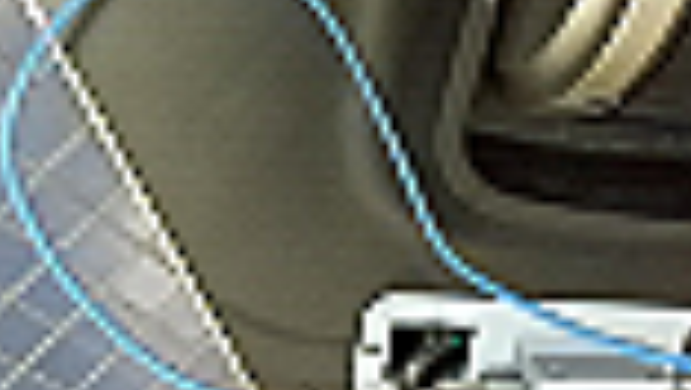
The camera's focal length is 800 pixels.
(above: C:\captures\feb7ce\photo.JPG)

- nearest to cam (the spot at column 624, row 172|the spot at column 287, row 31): The spot at column 287, row 31
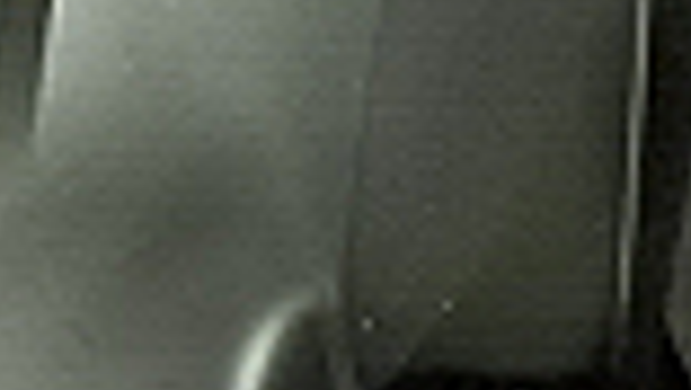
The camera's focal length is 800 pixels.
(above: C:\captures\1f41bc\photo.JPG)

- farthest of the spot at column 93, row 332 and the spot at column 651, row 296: The spot at column 651, row 296
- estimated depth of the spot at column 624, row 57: 439 mm
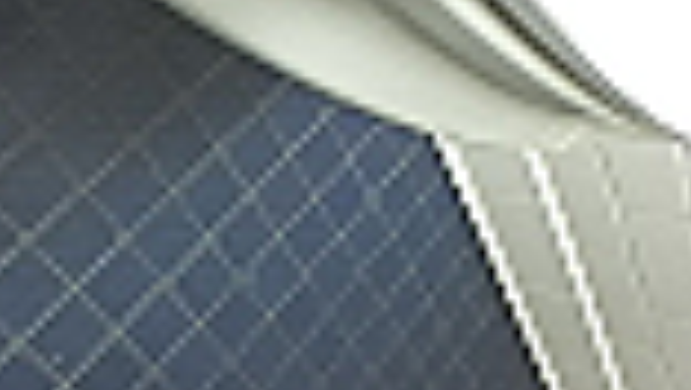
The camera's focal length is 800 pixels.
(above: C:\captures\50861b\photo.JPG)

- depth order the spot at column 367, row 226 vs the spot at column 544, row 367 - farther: The spot at column 544, row 367
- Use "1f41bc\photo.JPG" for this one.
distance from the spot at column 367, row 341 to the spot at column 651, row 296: 169 mm
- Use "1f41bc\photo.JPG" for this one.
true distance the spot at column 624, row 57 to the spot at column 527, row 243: 122 mm
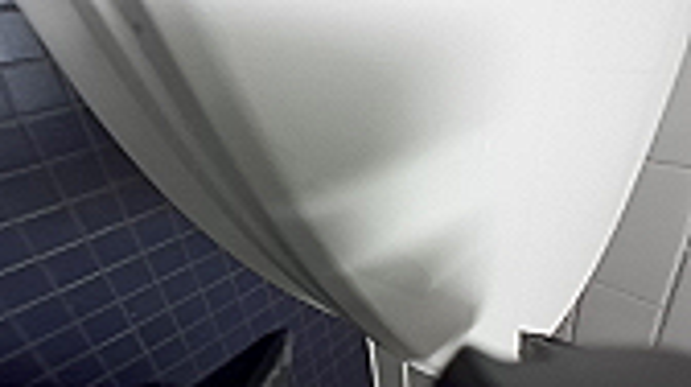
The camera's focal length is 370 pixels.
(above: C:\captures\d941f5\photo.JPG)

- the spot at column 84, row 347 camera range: 504 mm
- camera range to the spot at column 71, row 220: 459 mm
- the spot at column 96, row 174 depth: 465 mm
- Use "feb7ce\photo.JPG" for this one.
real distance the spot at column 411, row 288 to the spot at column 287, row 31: 122 mm
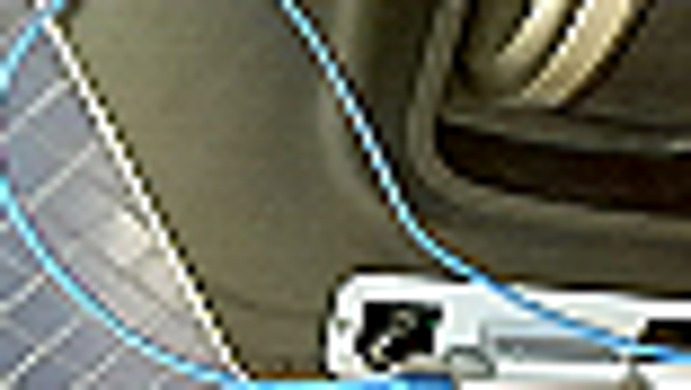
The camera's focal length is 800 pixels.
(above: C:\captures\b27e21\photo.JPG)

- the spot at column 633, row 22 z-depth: 249 mm
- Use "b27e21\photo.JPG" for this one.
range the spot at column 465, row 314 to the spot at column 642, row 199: 102 mm
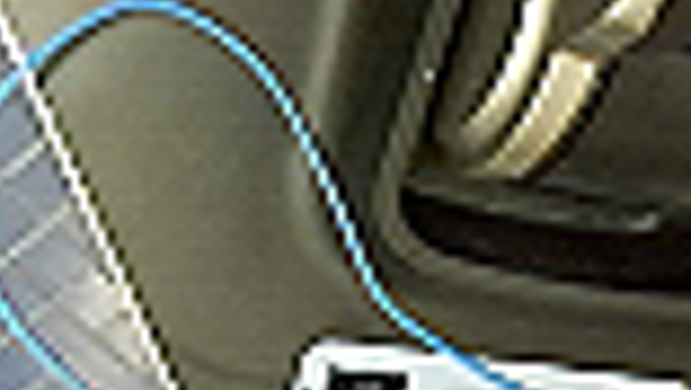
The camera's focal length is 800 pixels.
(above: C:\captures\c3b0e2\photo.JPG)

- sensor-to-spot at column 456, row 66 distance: 300 mm
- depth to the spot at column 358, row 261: 344 mm
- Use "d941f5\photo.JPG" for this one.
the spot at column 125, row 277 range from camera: 517 mm
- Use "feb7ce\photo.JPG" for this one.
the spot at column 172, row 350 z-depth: 740 mm
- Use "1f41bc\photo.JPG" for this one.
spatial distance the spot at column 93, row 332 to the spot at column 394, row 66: 182 mm
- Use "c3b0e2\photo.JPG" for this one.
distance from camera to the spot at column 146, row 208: 346 mm
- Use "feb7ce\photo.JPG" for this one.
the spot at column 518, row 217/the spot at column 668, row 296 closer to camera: The spot at column 518, row 217
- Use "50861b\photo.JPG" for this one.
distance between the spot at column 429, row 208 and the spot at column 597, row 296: 224 mm
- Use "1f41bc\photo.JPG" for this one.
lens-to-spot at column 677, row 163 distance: 424 mm
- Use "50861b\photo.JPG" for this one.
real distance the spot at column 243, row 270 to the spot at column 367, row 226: 154 mm
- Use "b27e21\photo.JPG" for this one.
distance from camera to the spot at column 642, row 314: 418 mm
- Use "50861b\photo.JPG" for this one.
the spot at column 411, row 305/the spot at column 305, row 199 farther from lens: The spot at column 411, row 305
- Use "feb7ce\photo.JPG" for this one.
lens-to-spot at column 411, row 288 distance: 343 mm
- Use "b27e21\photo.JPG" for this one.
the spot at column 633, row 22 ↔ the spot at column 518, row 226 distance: 145 mm
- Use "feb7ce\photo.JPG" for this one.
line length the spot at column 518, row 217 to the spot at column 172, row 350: 500 mm
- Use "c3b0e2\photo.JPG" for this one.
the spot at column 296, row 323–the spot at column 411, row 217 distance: 73 mm
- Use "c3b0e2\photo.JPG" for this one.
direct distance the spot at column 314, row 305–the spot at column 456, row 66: 132 mm
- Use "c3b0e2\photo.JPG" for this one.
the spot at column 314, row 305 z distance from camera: 367 mm
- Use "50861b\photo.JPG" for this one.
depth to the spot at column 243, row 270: 698 mm
